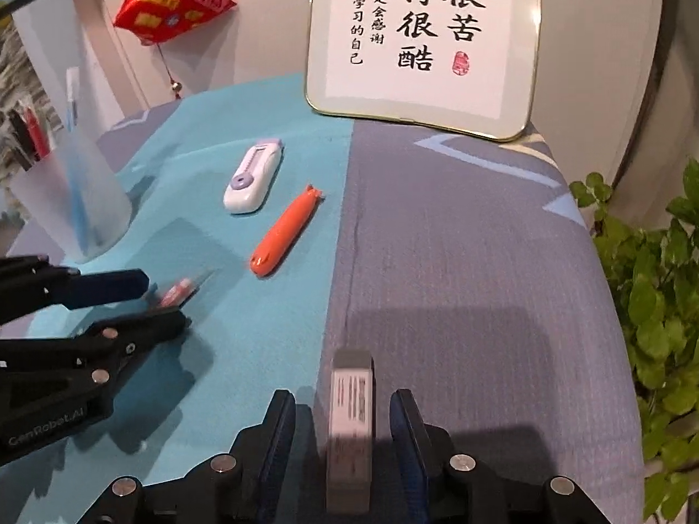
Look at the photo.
Q: How wide is the white eraser at x=351, y=413, for grasping purposes?
A: 1.7 cm
Q: Camera-to-orange pen at x=286, y=229 range?
1: 18.1 cm
2: 11.3 cm
3: 4.4 cm
4: 7.1 cm
A: 1
Q: Estimate the real-world distance between the orange pen at x=286, y=229 and the white eraser at x=351, y=413.
1: 18.1 cm
2: 10.7 cm
3: 30.7 cm
4: 6.3 cm
A: 2
Q: Quick one: depth of the white eraser at x=351, y=413?
1: 12.5 cm
2: 26.1 cm
3: 54.7 cm
A: 1
